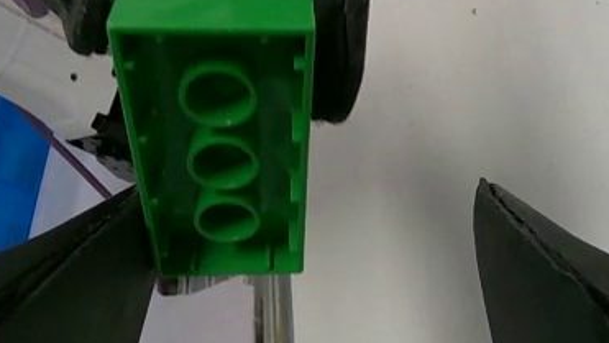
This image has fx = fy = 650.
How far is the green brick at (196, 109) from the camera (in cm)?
10.5
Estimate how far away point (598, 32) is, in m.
0.445
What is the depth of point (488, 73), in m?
0.488
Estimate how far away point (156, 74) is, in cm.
10.4
